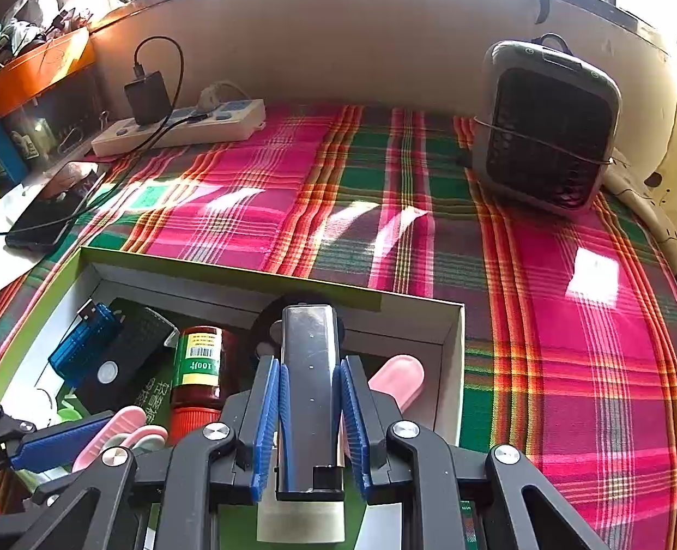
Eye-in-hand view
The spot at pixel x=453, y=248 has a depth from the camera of 8.7 inches.
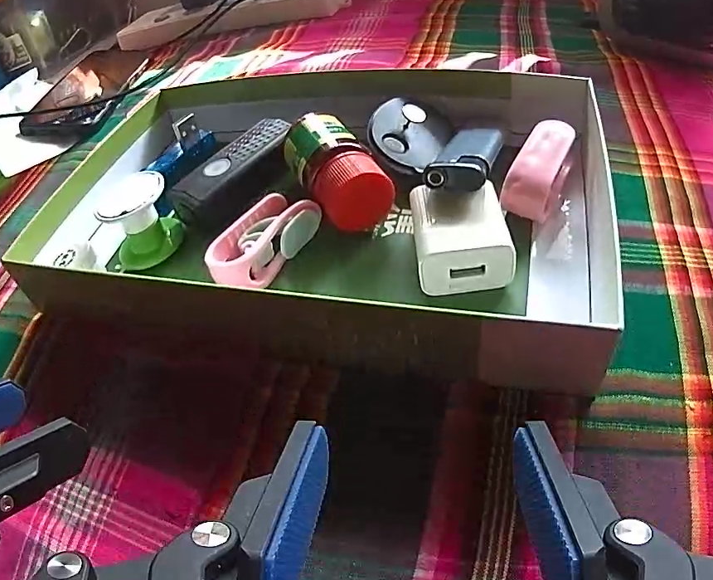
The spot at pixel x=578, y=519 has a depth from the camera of 3.0 inches.
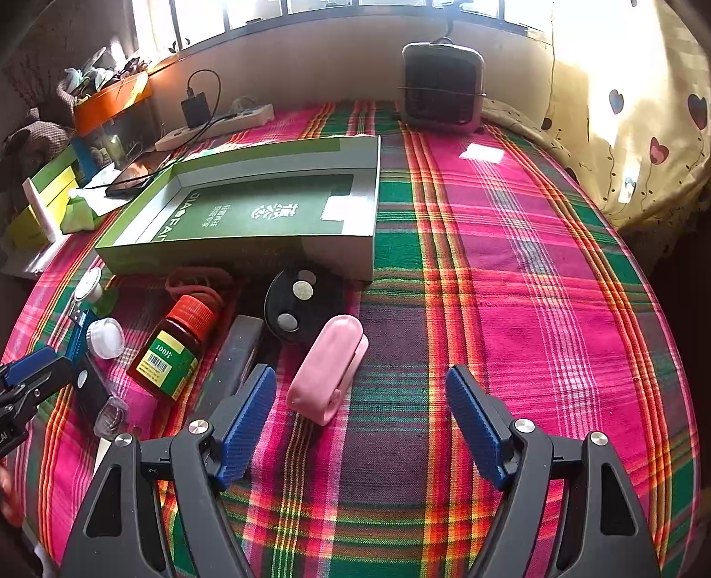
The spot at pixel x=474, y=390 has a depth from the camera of 3.4 inches.
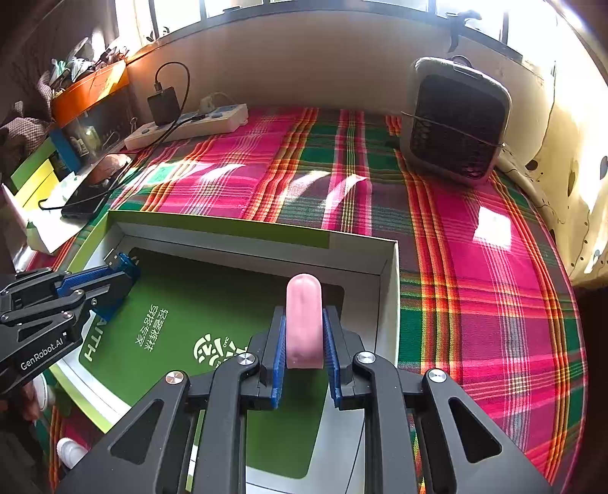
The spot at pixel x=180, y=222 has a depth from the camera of 5.9 inches.
